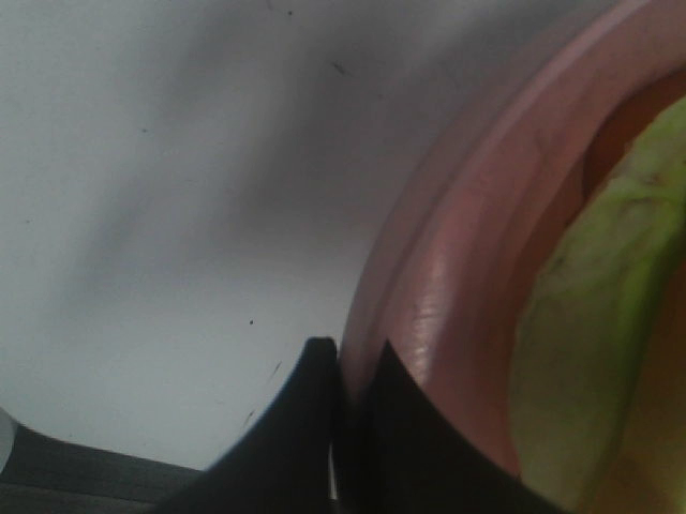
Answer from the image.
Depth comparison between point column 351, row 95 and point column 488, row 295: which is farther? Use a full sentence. Between point column 351, row 95 and point column 488, row 295, the greater distance from the camera belongs to point column 351, row 95.
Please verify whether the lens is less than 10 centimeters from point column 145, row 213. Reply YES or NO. NO
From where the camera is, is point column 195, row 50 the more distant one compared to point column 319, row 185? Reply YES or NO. NO
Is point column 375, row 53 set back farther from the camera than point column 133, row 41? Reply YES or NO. YES
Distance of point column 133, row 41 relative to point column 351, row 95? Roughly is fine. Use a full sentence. As the crow flies, point column 351, row 95 to point column 133, row 41 is 7 centimeters.
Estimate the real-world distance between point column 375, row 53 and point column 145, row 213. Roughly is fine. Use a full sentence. The segment joining point column 375, row 53 and point column 145, row 213 has a length of 9 centimeters.
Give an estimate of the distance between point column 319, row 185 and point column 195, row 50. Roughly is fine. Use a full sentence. The real-world distance between point column 319, row 185 and point column 195, row 50 is approximately 6 centimeters.
